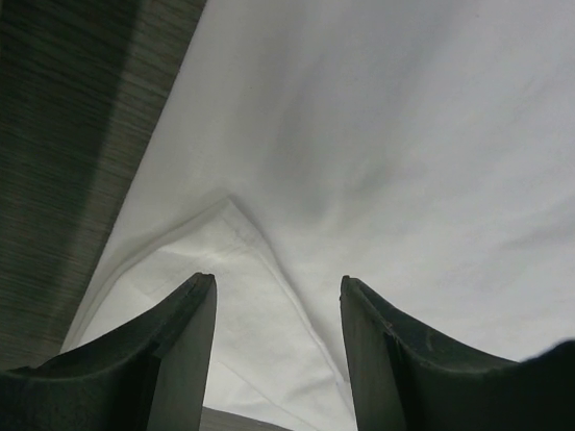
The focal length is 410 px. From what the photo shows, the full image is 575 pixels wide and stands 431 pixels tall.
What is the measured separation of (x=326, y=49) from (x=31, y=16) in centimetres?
9.0

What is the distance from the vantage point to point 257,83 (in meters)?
0.137

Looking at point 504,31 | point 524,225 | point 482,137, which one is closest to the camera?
point 504,31

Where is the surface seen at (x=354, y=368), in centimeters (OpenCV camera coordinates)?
(2.0, 4.4, 11.7)

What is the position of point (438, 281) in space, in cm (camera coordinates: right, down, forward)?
(7.1, 3.1, 19.2)

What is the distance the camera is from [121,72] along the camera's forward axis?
13.4cm

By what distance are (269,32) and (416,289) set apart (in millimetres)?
132

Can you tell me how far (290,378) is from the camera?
203mm

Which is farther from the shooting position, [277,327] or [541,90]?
[277,327]

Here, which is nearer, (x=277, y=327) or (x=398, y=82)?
(x=398, y=82)

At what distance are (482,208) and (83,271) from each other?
176mm

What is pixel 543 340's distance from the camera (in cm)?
22.0

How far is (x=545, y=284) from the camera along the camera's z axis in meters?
0.196

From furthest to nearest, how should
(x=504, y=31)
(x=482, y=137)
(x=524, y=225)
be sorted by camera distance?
1. (x=524, y=225)
2. (x=482, y=137)
3. (x=504, y=31)

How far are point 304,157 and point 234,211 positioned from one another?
3.6 cm

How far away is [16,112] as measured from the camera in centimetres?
14.0

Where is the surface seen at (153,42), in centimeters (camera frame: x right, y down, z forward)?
(-4.2, -5.4, 12.9)

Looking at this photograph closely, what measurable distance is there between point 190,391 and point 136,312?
94mm

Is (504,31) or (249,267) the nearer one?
(504,31)

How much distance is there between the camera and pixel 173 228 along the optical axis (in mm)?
170

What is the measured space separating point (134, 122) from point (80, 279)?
85 millimetres

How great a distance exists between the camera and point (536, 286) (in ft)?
0.644

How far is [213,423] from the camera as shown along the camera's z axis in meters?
0.262
